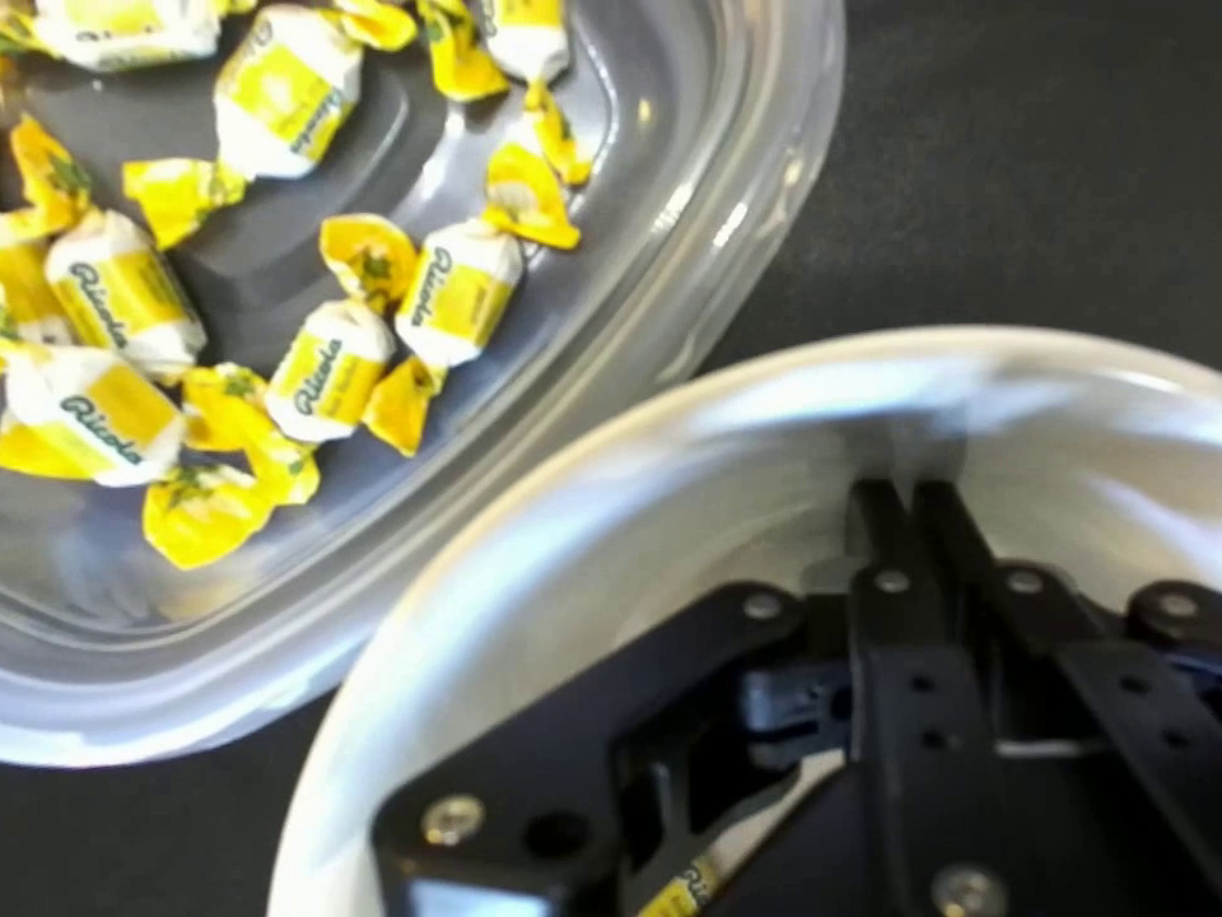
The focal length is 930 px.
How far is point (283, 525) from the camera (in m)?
0.170
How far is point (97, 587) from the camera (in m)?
0.160
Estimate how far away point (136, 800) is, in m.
0.179
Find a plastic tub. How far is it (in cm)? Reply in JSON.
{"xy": [110, 660], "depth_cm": 15.3}
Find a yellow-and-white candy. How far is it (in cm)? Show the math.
Position in the image: (87, 405)
Opposite edges: (55, 452), (120, 359)
Span in pixels = √((120 − 55)² + (452 − 359)²) = 113 px
Real span ≈ 1.8 cm
Depth = focal length × real span ÷ span in pixels = 930 × 1.8 ÷ 113 = 14.8 cm
